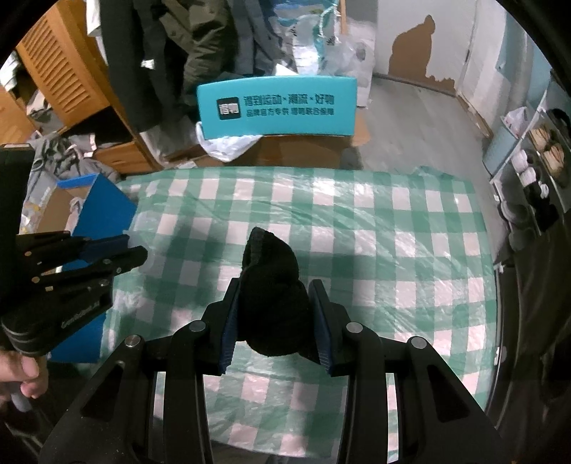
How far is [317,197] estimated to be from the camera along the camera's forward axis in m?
0.313

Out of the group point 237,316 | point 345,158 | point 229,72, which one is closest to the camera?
point 237,316

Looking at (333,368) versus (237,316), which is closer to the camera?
(333,368)

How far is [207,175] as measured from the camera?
34.9 centimetres

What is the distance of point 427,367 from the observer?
0.050 m

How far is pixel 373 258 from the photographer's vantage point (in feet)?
0.900

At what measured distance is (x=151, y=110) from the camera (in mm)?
482

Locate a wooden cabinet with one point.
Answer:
[61, 64]

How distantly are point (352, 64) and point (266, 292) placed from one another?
502mm

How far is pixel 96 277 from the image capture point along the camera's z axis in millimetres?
111

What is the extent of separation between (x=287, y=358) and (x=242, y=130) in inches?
17.73

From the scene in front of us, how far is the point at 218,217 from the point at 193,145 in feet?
2.080

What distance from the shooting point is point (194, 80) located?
14.46 inches

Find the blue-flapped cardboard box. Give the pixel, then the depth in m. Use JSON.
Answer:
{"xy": [104, 211], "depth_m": 0.274}

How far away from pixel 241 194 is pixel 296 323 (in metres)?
0.264

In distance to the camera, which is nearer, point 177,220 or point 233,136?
point 177,220

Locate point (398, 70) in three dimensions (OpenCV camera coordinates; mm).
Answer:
(821, -1083, 1016)

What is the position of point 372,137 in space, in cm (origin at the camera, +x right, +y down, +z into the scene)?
(43.2, -41.9, 86.0)

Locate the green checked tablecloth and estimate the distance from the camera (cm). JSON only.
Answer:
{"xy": [393, 250], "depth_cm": 27.2}

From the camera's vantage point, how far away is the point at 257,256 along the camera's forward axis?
108 millimetres
